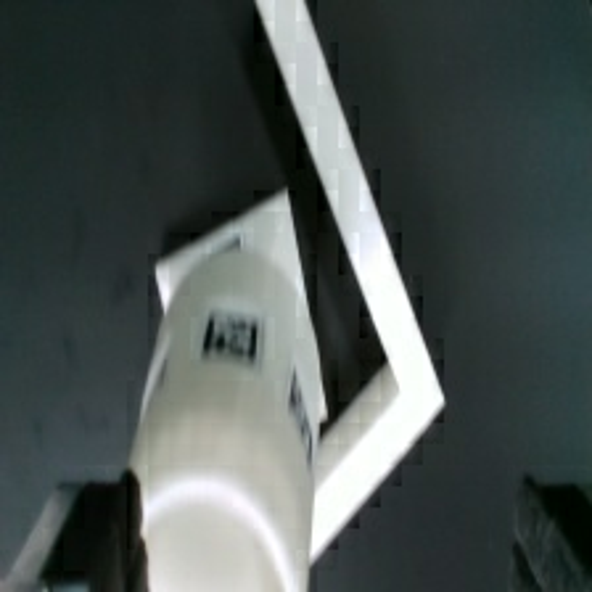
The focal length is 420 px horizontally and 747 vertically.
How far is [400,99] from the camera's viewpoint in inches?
10.26

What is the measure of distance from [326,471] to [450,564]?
113 mm

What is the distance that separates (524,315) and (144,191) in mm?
254

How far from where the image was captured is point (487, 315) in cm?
28.2

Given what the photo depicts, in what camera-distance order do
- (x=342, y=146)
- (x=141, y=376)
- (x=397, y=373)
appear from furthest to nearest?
(x=141, y=376), (x=397, y=373), (x=342, y=146)

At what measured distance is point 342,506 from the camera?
0.853ft

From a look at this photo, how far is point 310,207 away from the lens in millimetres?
266

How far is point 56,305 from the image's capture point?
0.875 feet

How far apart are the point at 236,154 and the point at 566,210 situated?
216mm

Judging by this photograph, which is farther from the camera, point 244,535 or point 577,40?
point 577,40

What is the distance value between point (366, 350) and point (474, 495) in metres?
0.101

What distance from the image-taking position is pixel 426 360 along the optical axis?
252mm

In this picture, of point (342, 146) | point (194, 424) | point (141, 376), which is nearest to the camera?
point (194, 424)

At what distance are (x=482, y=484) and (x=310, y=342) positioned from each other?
166 mm

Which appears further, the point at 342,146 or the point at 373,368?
the point at 373,368

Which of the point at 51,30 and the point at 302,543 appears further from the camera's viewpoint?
the point at 51,30

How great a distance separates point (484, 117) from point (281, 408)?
187mm

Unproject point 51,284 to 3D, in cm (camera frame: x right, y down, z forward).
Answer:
(-15.7, -0.3, 26.5)

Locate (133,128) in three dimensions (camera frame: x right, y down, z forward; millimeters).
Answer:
(-101, -56, 255)

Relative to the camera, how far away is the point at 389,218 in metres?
0.270

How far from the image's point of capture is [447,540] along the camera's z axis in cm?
30.2

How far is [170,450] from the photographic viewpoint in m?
0.127

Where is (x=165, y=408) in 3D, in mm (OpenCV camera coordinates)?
(-46, 22, 141)
